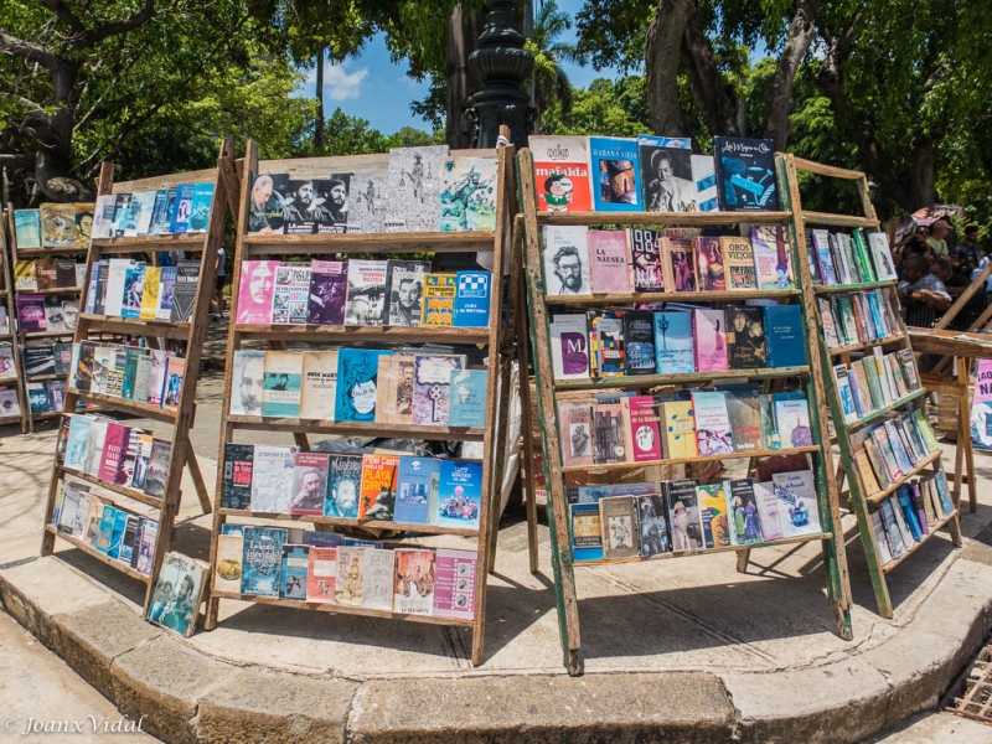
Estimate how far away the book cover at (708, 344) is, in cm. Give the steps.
Endpoints: (706, 309), (711, 371)
Physical span ≈ 27.8 cm
Span in the image = sqrt((711 - 706)^2 + (371 - 309)^2) = 62 px
Focal length ≈ 720 px
Depth = focal length * physical span / span in the image = 720 * 27.8 / 62 = 322.8 cm
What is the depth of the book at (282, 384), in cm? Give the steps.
Endpoints: (284, 350), (279, 417)
Physical span ≈ 30.1 cm
Span in the image = sqrt((284 - 279)^2 + (417 - 350)^2) = 67 px
Depth = focal length * physical span / span in the image = 720 * 30.1 / 67 = 323.5 cm
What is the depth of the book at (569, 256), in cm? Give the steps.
Endpoints: (564, 226), (568, 294)
Physical span ≈ 28.9 cm
Span in the image = sqrt((568 - 564)^2 + (294 - 226)^2) = 68 px
Depth = focal length * physical span / span in the image = 720 * 28.9 / 68 = 306.0 cm
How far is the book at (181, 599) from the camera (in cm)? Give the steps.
Endpoints: (189, 557), (167, 629)
Physical span ≈ 34.1 cm
Span in the image = sqrt((189 - 167)^2 + (629 - 557)^2) = 75 px
Depth = focal length * physical span / span in the image = 720 * 34.1 / 75 = 327.4 cm
